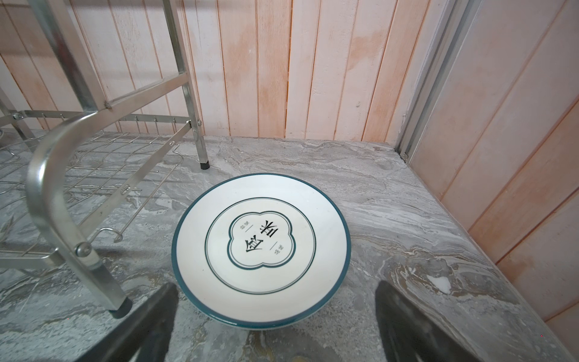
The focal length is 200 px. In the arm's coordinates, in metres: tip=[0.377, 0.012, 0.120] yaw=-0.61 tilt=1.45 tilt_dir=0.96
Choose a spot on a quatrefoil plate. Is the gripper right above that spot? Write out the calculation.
Quatrefoil plate: pixel (260, 245)
Where the gripper would land: below the image
Gap right in the image ≈ -0.014 m
Gap up in the image ≈ 0.109 m
Image right, in the arm's axes = (cos(yaw), sin(yaw)) = (cos(-0.61), sin(-0.61)) = (0.820, -0.573)
Image up, in the arm's axes = (-sin(yaw), cos(yaw)) = (0.573, 0.820)
Move = gap right × image right + gap up × image up = -0.014 × (0.820, -0.573) + 0.109 × (0.573, 0.820) = (0.051, 0.097) m
Goal = tip + move = (0.377, 0.012) + (0.051, 0.097) = (0.428, 0.109) m
Length of the move = √(0.051² + 0.097²) = 0.110 m
Lined up (within 0.02 m)? 0.110 ≥ 0.02, so no
